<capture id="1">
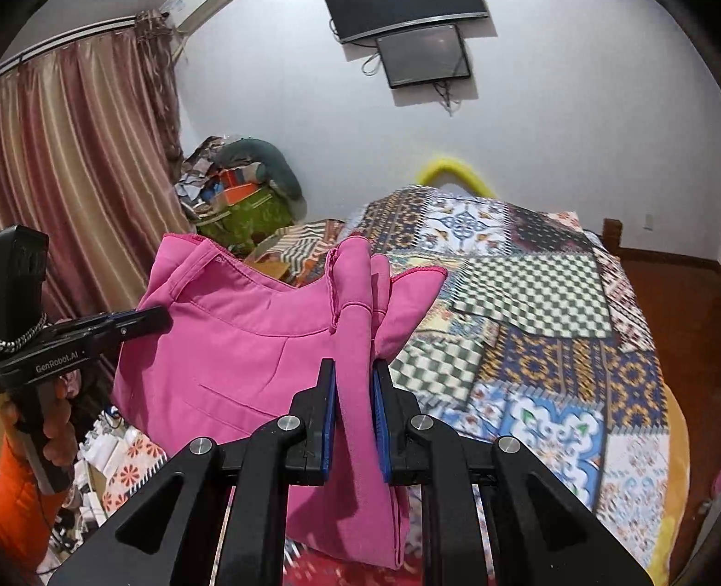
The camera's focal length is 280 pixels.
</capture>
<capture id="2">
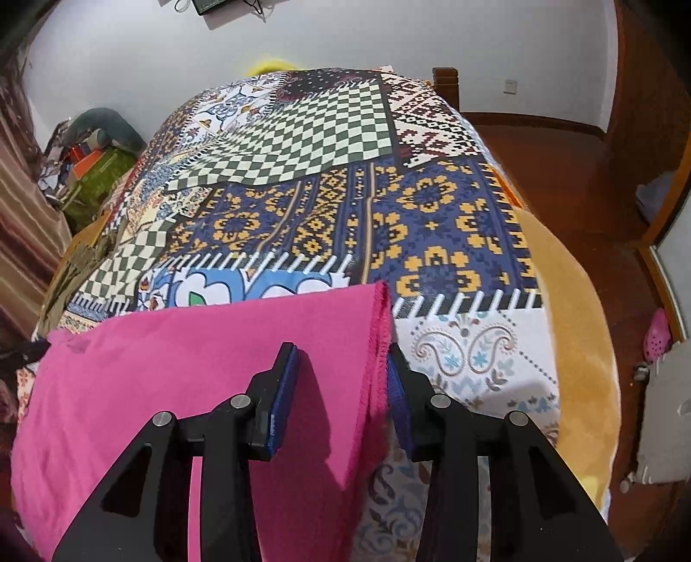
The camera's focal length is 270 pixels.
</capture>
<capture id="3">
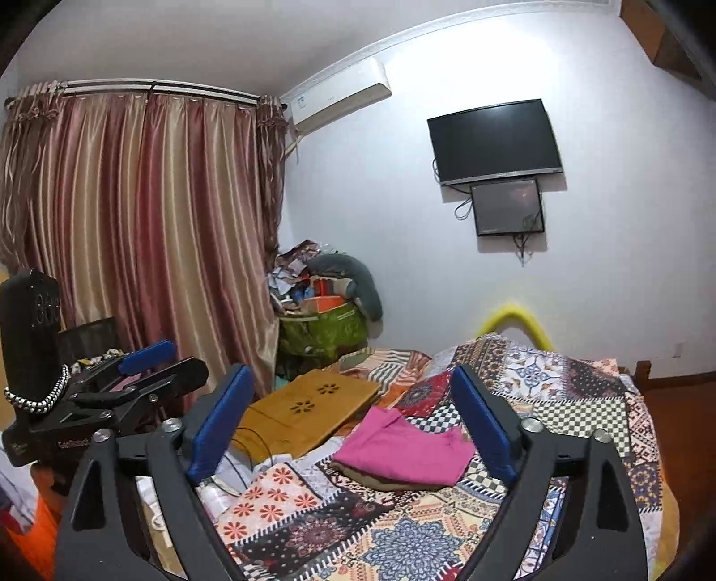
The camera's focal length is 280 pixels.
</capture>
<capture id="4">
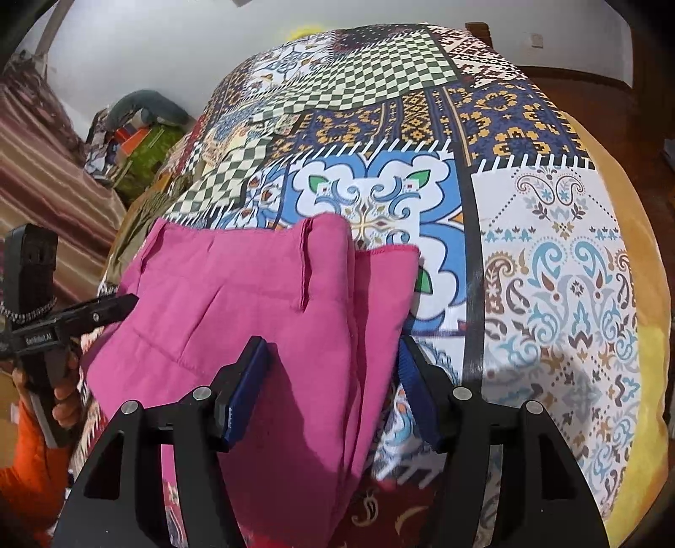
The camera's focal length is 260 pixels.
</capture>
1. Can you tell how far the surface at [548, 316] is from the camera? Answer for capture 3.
126.7 cm
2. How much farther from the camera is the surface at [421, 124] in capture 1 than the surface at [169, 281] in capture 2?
103.9 cm
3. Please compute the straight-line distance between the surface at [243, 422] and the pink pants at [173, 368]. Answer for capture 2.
8.6 cm
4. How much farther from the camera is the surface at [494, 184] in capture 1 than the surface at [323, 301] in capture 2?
112.7 cm
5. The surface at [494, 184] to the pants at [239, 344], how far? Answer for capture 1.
145.0 cm
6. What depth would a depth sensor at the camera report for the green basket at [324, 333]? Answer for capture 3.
168.0 cm
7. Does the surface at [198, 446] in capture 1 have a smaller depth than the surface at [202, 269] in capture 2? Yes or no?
yes
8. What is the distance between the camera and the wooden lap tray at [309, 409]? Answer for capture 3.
84.6 cm
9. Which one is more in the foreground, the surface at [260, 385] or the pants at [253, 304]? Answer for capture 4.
the surface at [260, 385]
